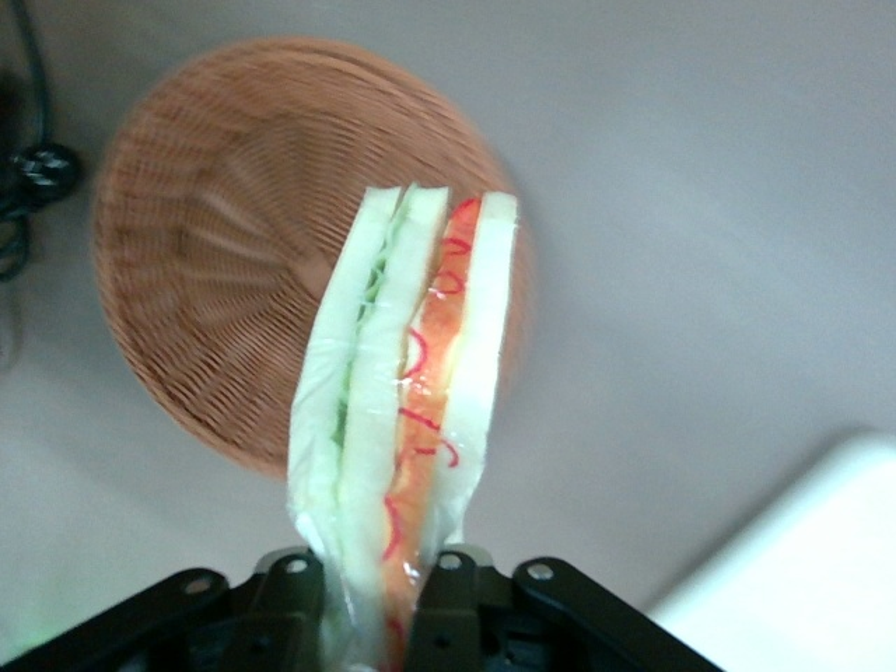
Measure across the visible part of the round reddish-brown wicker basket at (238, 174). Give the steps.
Physical size: about 26.2 cm
Edge pixels: (141, 379), (389, 63)
Apparent size = sqrt((389 - 141)^2 + (379 - 63)^2) = 402 px
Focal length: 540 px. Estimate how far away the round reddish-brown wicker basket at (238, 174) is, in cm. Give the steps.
Distance from the camera = focal length * physical size / apparent size = 540 * 26.2 / 402 = 35.2 cm
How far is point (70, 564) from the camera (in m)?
0.495
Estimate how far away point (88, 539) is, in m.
0.486
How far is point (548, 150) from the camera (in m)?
0.363
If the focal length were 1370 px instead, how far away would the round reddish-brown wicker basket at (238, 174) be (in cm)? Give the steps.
Distance from the camera = focal length * physical size / apparent size = 1370 * 26.2 / 402 = 89.3 cm
